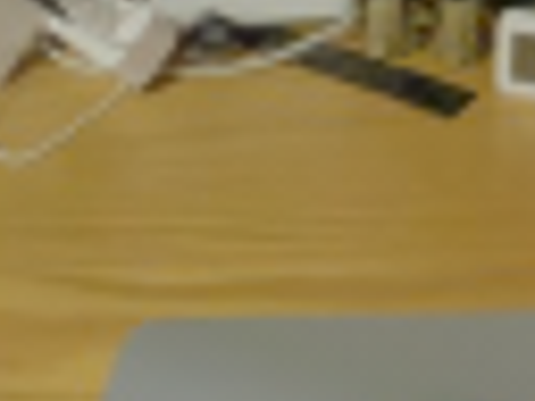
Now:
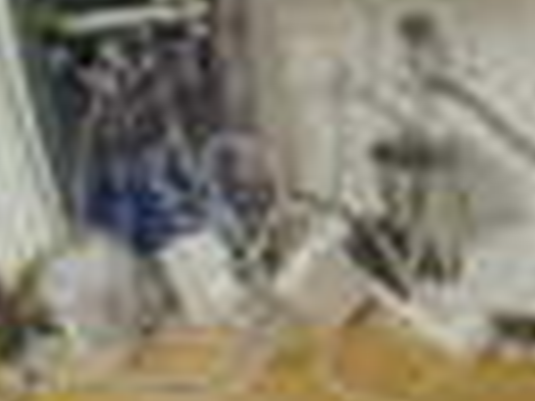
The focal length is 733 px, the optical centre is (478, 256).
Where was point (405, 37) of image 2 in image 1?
out of view
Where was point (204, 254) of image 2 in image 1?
out of view
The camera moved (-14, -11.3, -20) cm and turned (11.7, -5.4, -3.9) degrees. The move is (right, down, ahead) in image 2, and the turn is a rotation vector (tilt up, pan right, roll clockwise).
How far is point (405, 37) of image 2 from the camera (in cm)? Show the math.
Match in image 1: out of view, so can't triangulate
Estimated depth ~ 63.1 cm
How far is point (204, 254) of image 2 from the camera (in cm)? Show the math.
Match in image 1: out of view, so can't triangulate
Estimated depth ~ 63.8 cm
